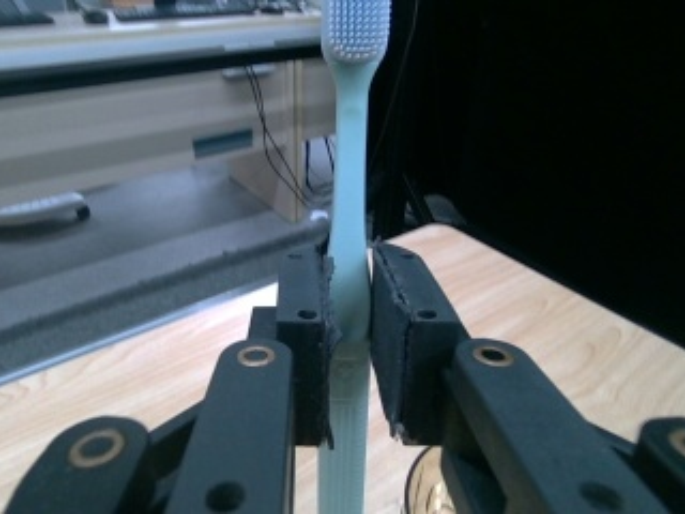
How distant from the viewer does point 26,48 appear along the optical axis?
93.8 cm

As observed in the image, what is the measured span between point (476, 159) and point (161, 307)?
1.097 m

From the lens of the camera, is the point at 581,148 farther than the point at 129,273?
No

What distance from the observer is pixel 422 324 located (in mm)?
78

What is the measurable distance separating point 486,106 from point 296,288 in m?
1.446

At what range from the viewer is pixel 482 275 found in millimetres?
527

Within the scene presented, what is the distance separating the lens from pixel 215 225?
6.076 feet

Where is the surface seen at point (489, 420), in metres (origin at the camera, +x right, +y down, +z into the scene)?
(0.019, 0.021, 0.062)

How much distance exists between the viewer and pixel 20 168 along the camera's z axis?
3.990ft

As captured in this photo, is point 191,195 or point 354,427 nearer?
point 354,427

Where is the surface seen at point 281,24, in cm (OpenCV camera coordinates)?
(-17.5, -65.9, 130.2)

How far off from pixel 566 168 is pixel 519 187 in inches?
6.09

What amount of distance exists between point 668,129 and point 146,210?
5.830ft

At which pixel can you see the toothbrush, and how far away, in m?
[345, 161], 0.105 m

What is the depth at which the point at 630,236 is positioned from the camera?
116.7cm

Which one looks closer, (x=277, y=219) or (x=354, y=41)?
(x=354, y=41)

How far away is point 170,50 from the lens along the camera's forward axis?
105.1 cm

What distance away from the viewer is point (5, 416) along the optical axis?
1.109 feet
